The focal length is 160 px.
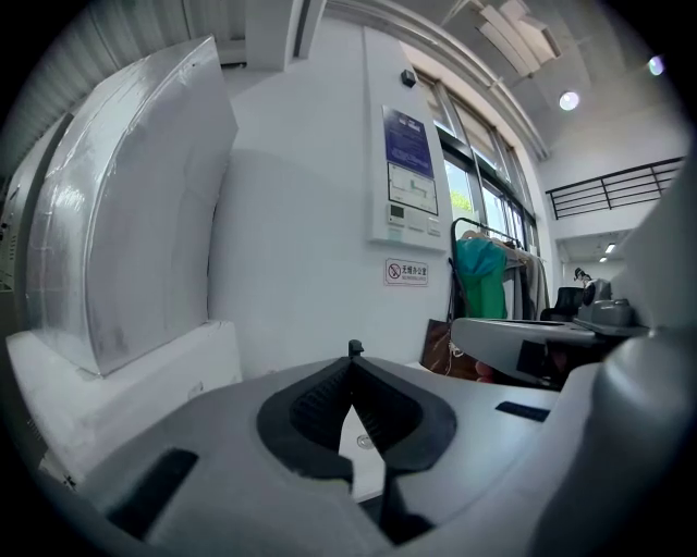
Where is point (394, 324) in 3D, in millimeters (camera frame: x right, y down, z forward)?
(205, 209, 693)

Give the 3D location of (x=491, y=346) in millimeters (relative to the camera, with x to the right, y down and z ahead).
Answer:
(101, 49, 89)

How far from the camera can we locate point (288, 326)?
1.812 ft

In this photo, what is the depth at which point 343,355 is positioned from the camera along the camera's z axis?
615 millimetres

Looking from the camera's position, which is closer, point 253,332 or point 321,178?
point 253,332

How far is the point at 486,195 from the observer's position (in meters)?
1.64

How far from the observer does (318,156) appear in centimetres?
60.5

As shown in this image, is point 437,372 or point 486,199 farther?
point 486,199

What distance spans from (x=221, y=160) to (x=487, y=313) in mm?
1295

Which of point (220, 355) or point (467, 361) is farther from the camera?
point (467, 361)

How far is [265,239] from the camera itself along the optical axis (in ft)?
1.76

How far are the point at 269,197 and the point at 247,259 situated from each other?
24.3 cm

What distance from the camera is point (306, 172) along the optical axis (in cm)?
58.9

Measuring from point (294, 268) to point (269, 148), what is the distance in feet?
1.71

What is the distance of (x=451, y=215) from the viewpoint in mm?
787

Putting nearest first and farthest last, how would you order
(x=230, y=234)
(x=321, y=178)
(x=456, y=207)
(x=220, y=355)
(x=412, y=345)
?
1. (x=220, y=355)
2. (x=230, y=234)
3. (x=321, y=178)
4. (x=412, y=345)
5. (x=456, y=207)

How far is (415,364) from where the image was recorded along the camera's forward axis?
698 millimetres

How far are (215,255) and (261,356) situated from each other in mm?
392

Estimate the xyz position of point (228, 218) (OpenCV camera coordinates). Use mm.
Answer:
(-426, -212, 492)

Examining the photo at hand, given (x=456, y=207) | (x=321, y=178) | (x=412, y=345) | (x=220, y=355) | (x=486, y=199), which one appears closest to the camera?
(x=220, y=355)

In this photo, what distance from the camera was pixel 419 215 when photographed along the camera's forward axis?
2.314 feet

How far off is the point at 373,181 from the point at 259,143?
0.51 metres

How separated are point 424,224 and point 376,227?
0.26 meters
